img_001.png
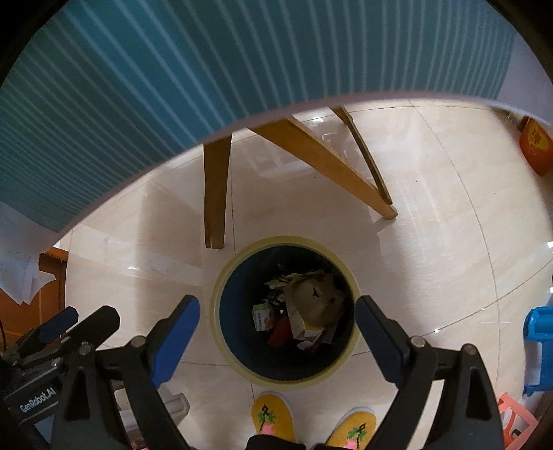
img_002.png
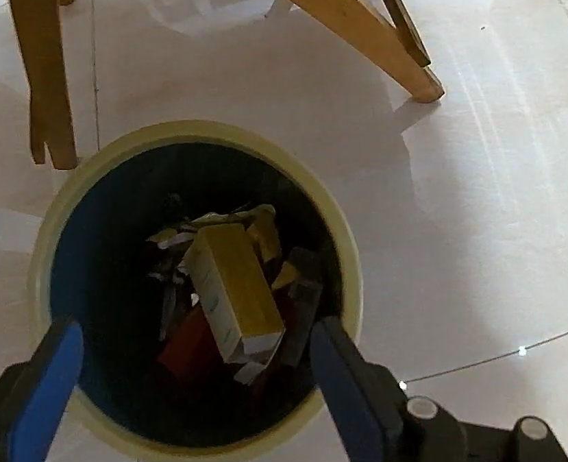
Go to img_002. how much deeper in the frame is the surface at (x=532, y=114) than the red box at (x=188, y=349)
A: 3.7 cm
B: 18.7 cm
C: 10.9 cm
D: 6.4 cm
C: 10.9 cm
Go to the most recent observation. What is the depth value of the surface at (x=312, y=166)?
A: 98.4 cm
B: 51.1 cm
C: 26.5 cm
B: 51.1 cm
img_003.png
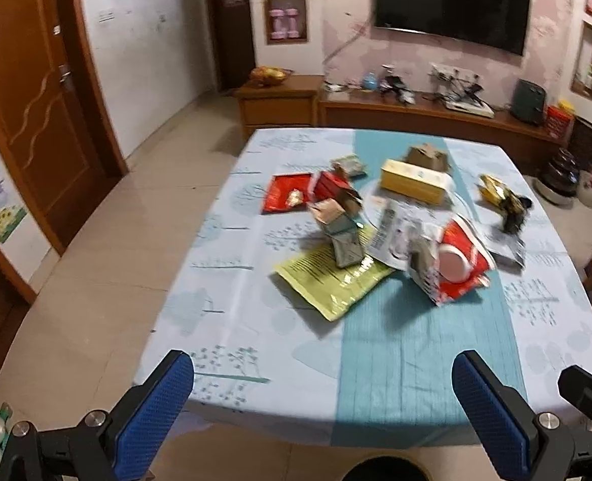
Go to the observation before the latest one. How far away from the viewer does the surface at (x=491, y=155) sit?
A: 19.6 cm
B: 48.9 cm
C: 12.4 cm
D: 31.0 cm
B: 48.9 cm
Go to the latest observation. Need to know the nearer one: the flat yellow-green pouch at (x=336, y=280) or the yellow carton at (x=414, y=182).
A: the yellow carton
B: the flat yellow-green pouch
B: the flat yellow-green pouch
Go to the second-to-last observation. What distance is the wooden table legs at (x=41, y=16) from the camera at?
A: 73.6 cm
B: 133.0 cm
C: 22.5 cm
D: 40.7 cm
C: 22.5 cm
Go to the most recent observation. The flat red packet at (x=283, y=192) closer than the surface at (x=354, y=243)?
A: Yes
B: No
B: No
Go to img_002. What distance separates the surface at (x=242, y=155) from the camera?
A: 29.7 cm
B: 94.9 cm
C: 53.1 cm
A: 29.7 cm
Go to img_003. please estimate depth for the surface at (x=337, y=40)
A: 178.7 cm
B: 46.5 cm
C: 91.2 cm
A: 178.7 cm
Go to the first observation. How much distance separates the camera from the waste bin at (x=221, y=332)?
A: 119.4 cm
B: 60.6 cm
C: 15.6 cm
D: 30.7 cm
D: 30.7 cm
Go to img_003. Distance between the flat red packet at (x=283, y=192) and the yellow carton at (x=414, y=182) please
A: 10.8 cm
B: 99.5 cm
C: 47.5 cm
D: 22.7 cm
D: 22.7 cm
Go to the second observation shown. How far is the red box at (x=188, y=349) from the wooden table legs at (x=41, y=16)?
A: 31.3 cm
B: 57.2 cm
A: 31.3 cm
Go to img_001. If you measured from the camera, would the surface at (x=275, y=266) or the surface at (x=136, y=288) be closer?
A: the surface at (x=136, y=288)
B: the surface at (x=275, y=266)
B: the surface at (x=275, y=266)
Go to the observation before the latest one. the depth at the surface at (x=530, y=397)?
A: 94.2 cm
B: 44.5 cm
B: 44.5 cm
